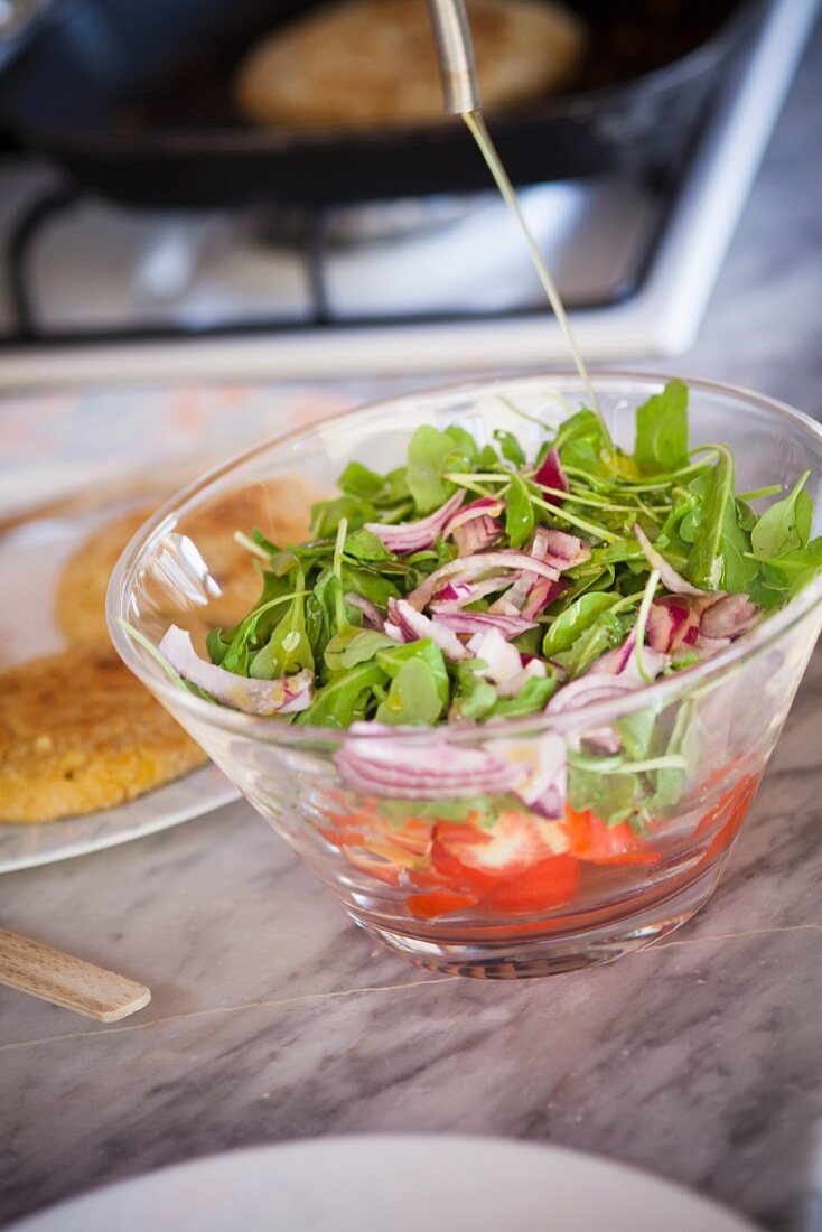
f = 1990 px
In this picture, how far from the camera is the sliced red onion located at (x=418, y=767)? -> 580 mm.
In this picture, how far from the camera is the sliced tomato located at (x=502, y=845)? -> 599 mm.
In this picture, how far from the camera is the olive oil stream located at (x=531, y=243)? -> 707 mm.
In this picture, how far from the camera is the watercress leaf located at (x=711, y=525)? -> 659 mm.
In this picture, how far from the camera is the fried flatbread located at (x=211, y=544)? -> 771 mm.
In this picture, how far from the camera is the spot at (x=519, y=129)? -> 1087 mm.
